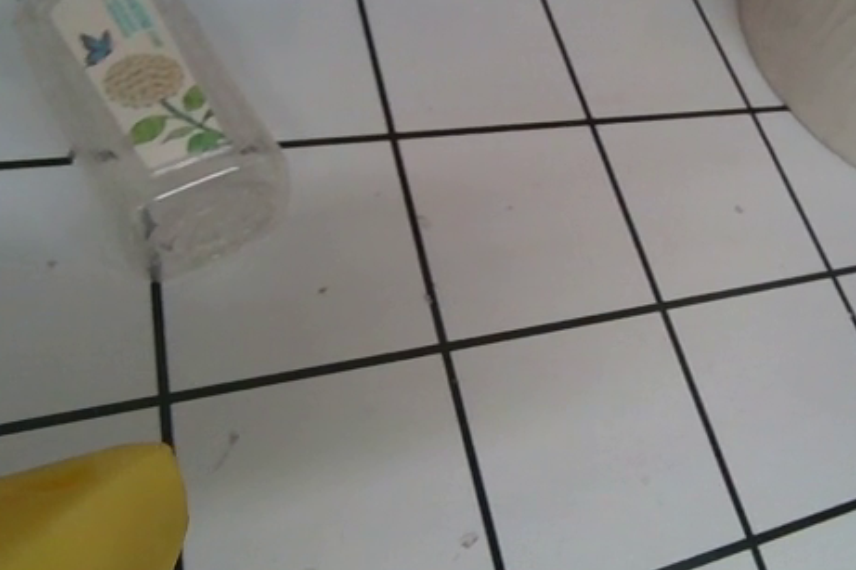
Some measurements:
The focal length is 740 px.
(1) Which vertical edge of the picture, right or left, is furthest from the green-capped bottle at (138, 101)?
Solution: Right
(2) If you read the photo like a line of Hebrew text, does the green-capped bottle at (138, 101) come after or before the middle?
Solution: After
